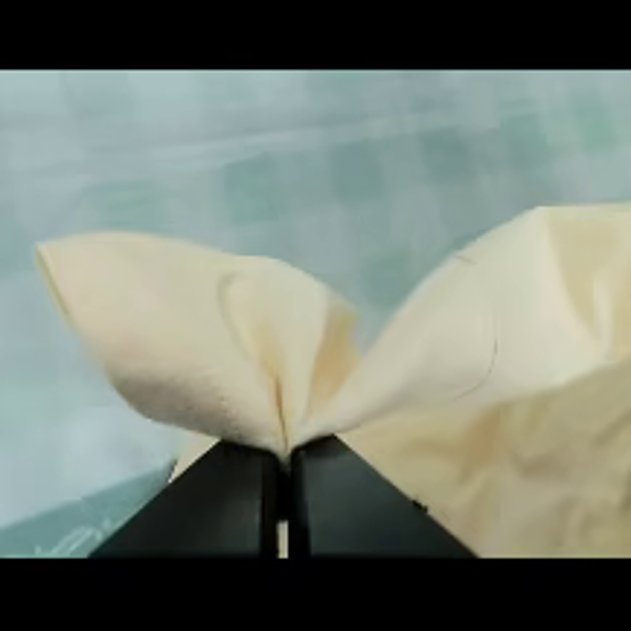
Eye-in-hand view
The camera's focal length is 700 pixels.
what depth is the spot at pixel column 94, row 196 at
Around 0.389 m
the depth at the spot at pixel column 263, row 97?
Around 0.450 m
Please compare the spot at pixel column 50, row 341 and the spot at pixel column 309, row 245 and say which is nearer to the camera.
The spot at pixel column 50, row 341
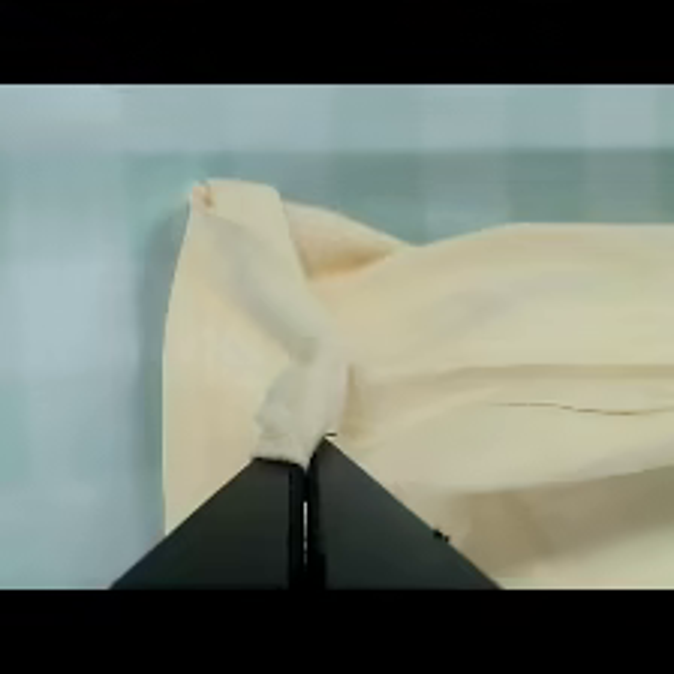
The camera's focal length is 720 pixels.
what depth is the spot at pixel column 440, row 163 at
Around 0.293 m
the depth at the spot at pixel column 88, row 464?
Around 0.249 m
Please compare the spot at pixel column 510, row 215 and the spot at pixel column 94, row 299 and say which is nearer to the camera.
The spot at pixel column 94, row 299
